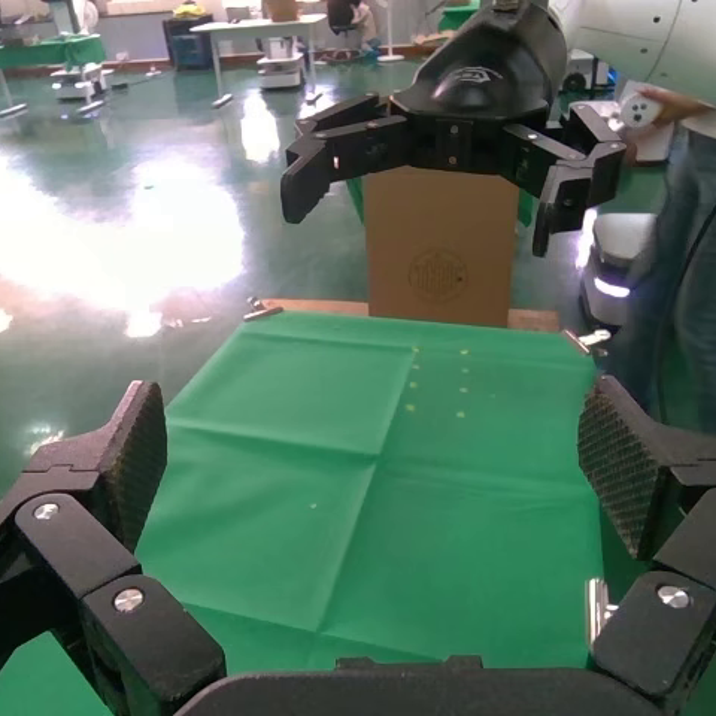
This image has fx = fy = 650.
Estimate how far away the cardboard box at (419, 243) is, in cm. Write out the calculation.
Real size ~ 41.0 cm
Edge pixels: (367, 239), (514, 252)
Size in pixels = sqrt((514 - 367)**2 + (252 - 239)**2) = 148 px
Distance from the camera = focal length * real size / size in pixels = 650 * 41.0 / 148 = 180.1 cm
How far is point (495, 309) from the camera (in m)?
1.91
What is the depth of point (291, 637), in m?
0.63
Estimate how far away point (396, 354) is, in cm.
106.7
